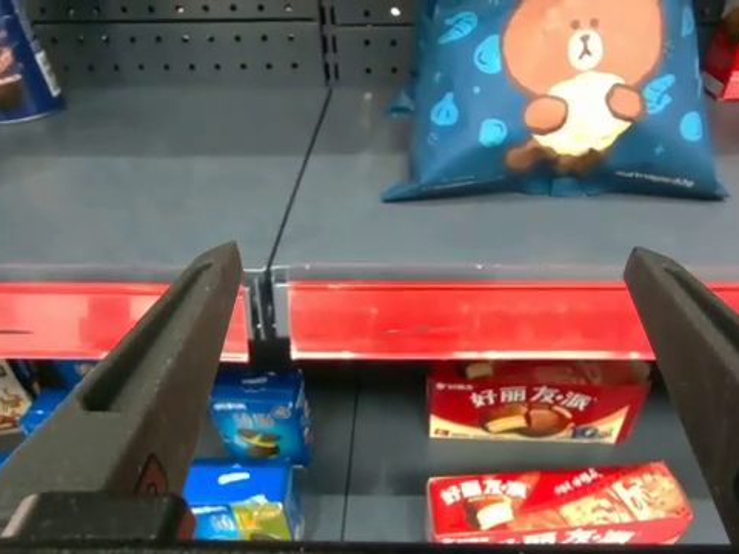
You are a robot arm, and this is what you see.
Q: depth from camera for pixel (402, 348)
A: It's roughly 0.267 meters from the lens.
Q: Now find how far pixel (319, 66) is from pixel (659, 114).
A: Estimated: 0.329 meters.
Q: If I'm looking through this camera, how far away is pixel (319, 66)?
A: It's roughly 0.499 meters from the lens.
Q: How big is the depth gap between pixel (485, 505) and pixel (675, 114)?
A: Something like 0.202 meters.
